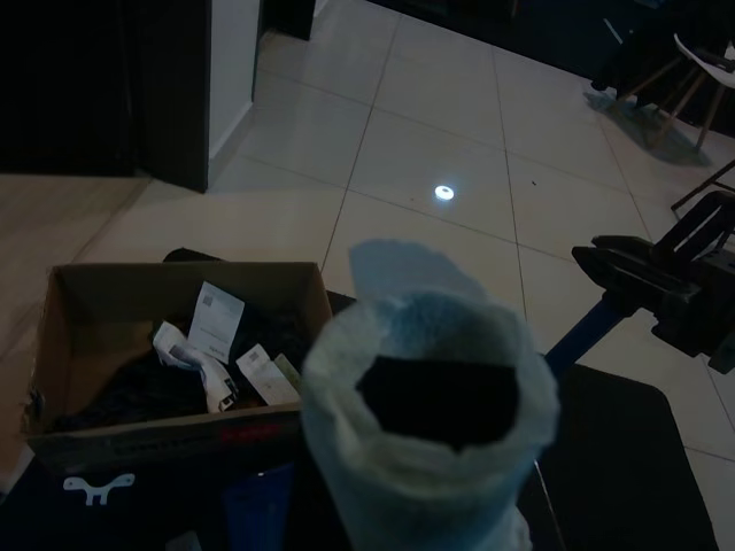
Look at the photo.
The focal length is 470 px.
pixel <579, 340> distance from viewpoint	15 inches
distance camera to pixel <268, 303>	33 inches
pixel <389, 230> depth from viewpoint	45 inches
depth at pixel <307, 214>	44 inches
